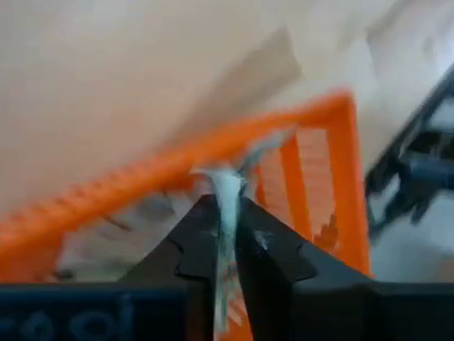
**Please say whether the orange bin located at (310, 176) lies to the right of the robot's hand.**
yes

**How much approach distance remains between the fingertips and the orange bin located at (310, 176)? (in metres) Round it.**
0.05

